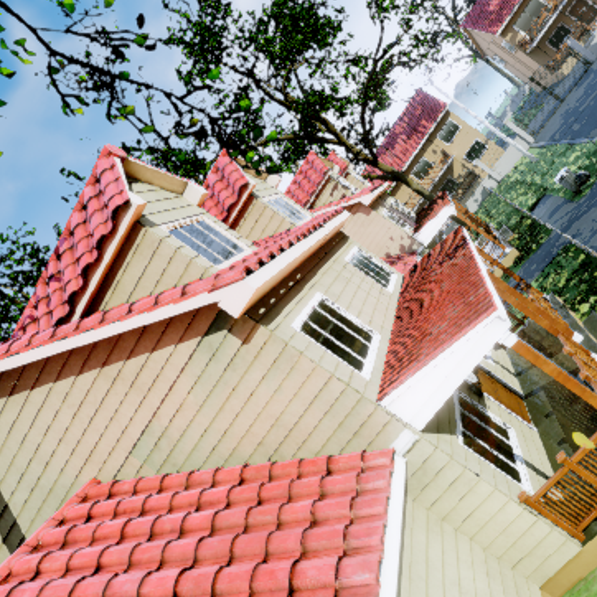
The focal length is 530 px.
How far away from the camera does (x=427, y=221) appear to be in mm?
20959

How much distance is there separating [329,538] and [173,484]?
9.82 feet

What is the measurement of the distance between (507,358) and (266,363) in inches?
337

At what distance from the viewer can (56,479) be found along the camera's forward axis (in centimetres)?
876

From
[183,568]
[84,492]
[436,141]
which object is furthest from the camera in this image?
[436,141]

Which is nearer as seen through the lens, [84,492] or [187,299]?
[187,299]

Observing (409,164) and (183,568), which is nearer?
(183,568)

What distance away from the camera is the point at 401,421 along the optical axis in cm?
713

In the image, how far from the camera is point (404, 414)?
7.12 metres

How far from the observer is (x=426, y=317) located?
8.74 m

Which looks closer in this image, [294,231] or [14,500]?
[14,500]

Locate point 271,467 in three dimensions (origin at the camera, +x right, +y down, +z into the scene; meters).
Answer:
(-0.35, 2.38, 7.48)

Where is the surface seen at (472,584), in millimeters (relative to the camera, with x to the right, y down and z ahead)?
(2240, 3661, 6529)

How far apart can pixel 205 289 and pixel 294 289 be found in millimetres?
2340

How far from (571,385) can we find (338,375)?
3054 mm

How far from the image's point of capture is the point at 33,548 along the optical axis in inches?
283

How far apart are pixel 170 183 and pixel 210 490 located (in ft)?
16.9

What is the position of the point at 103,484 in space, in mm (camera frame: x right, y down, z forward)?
(-2926, 2827, 8361)

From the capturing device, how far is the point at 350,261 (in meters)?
12.8

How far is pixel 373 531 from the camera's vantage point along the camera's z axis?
5565mm

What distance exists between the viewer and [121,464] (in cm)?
837

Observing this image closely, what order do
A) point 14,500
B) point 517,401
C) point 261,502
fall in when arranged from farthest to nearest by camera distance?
1. point 517,401
2. point 14,500
3. point 261,502

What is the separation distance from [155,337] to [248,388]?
148 cm
